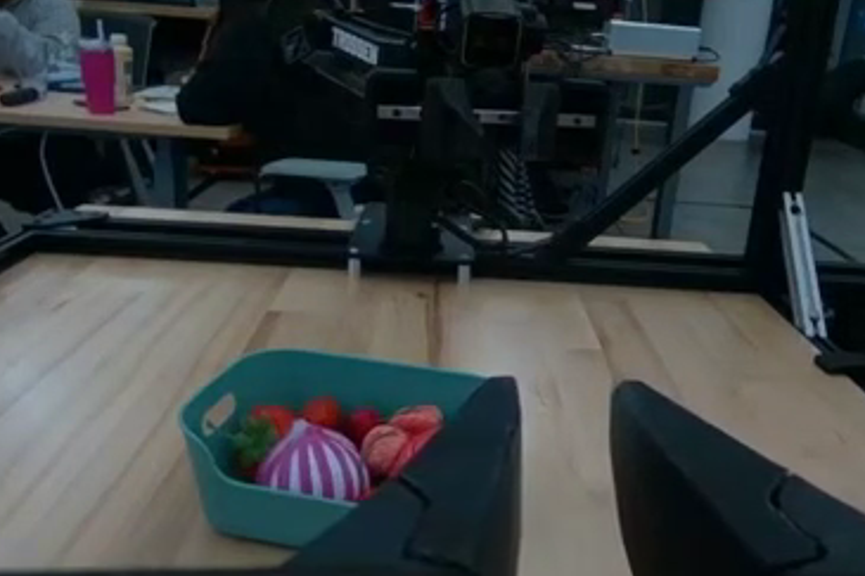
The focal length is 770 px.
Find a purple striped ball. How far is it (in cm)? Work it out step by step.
Pixel: (311, 468)
Edges: (271, 449), (369, 477)
Size in the image = sqrt((369 - 271)^2 + (477 - 449)^2) = 102 px
True size ≈ 5.0 cm
Depth = focal length * true size / size in the image = 770 * 5.0 / 102 = 37.7 cm
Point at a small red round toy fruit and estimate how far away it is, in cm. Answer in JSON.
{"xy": [321, 411], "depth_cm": 42.1}
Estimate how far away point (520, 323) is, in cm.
67.3
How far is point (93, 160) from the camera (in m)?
2.430
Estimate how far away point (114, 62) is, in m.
2.089
